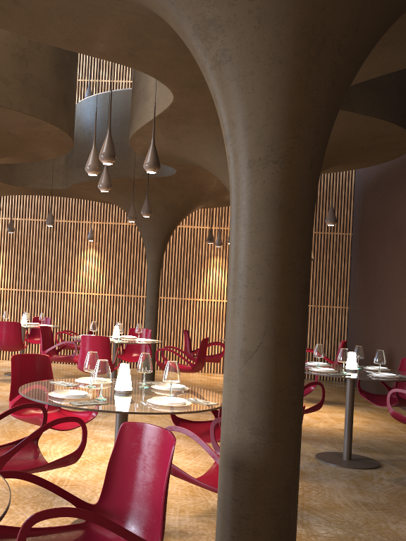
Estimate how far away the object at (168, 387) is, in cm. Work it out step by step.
Edges: (152, 386), (188, 388)
Real span: about 31.5 cm
Apparent span = sqrt((188 - 152)^2 + (388 - 386)^2) = 36 px
Focal length: about 620 px
Distance = focal length * real span / apparent span = 620 * 31.5 / 36 = 542.5 cm
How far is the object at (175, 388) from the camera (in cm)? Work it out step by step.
Edges: (151, 387), (189, 388)
Real span: about 33.0 cm
Apparent span = sqrt((189 - 151)^2 + (388 - 387)^2) = 38 px
Distance = focal length * real span / apparent span = 620 * 33.0 / 38 = 538.4 cm
